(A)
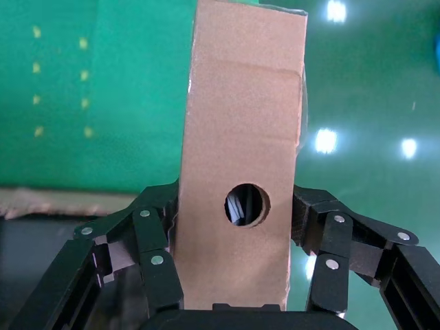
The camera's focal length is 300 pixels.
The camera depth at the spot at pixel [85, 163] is 51.9 cm.
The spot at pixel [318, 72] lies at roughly 68.1 cm from the camera.
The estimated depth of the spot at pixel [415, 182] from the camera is 76.9 cm.
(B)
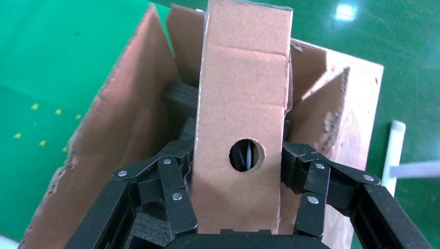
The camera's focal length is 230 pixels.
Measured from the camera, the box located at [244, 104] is 13.1 cm away.
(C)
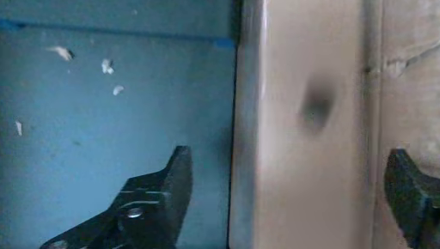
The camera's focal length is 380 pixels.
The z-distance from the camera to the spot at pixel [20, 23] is 26.5 cm.
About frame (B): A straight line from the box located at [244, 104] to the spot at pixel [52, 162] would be 53.0 cm long.
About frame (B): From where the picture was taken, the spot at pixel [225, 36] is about 13.2 cm away.
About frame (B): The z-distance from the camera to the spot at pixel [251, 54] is 13.2 cm.
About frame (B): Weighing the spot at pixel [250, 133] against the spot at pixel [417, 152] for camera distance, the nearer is the spot at pixel [250, 133].
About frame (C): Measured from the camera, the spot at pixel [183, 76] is 28.5 cm away.
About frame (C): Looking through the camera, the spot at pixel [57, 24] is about 26.5 cm away.
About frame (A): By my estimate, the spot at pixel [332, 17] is 69.2 cm from the camera.
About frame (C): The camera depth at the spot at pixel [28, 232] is 28.2 cm.
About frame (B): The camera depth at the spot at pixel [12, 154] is 49.1 cm.
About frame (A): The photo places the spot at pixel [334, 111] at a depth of 69.3 cm.
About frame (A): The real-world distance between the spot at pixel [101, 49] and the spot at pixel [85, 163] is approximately 20.7 cm.
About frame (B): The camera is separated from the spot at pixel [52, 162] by 48.8 cm.
